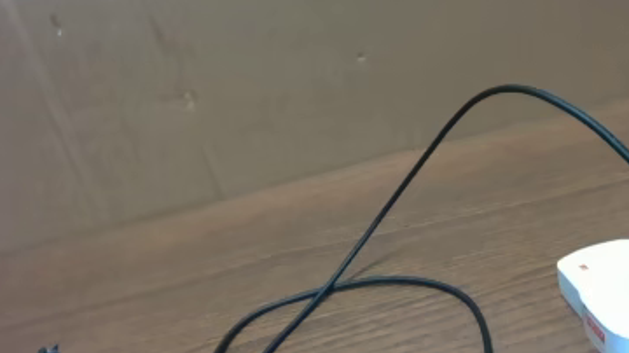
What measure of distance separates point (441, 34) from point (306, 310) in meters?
0.32

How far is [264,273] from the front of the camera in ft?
1.62

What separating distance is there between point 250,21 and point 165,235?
24.3cm

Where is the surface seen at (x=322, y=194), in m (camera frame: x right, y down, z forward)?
(0.010, 0.019, 0.597)

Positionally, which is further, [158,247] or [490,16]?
[158,247]

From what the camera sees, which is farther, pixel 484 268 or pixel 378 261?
pixel 378 261

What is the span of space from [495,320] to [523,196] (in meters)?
0.15

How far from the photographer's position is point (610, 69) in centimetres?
57.9

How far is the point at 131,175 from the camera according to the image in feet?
2.17

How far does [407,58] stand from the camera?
0.59 meters

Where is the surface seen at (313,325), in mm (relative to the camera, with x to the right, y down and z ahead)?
(0, 108, 412)

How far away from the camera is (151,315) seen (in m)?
0.49

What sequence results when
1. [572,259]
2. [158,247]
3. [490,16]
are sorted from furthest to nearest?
1. [158,247]
2. [490,16]
3. [572,259]

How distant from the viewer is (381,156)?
0.64m

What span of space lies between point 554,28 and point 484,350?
37.5 cm

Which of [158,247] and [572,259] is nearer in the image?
[572,259]

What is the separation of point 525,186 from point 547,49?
0.576ft

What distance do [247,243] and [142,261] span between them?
0.377ft

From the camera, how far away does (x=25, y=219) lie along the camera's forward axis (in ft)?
2.27

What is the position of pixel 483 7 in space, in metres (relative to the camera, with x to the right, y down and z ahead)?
(0.172, -0.171, 0.562)

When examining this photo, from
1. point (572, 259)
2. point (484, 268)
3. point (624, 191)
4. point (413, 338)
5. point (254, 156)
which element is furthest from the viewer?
point (254, 156)

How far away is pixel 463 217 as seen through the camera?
0.48m

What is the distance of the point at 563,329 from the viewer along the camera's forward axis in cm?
33.2
